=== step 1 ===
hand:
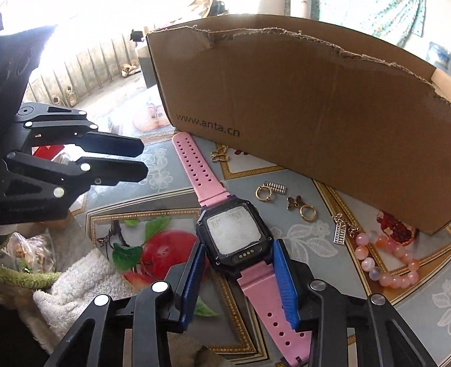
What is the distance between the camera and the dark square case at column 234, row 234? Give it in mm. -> 130 mm.
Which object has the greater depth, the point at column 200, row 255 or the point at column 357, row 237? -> The point at column 357, row 237.
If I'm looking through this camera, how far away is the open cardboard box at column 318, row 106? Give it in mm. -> 123 mm.
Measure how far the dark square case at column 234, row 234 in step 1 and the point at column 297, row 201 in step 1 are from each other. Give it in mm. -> 66 mm.
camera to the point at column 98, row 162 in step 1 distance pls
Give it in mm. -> 124 mm.
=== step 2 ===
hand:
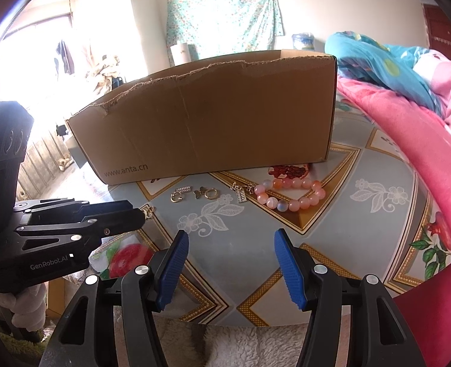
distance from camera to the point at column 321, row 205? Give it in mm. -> 141 mm.
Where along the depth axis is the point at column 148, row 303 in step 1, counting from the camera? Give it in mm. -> 65 mm.
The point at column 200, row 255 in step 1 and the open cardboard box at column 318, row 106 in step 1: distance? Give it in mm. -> 122 mm.
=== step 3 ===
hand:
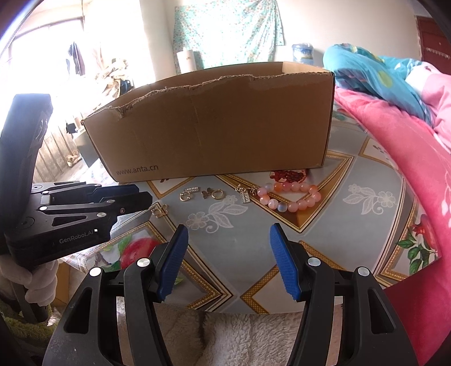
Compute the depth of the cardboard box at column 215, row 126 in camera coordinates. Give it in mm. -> 166 mm.
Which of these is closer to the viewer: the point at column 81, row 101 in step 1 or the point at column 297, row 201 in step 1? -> The point at column 297, row 201 in step 1.
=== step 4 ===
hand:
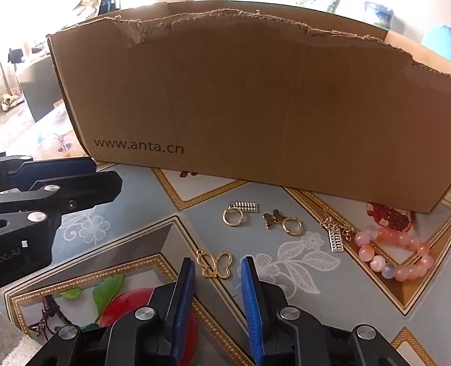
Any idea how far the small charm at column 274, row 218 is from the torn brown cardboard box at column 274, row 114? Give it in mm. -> 63 mm.
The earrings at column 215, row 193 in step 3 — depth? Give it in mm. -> 187 mm.
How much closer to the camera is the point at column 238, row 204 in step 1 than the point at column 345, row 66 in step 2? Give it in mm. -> 200 mm.
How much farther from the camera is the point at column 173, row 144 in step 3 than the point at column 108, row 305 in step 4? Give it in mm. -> 76 mm.
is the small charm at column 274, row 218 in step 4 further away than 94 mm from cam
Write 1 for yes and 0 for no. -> 1
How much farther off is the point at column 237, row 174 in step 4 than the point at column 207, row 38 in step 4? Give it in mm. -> 63 mm.
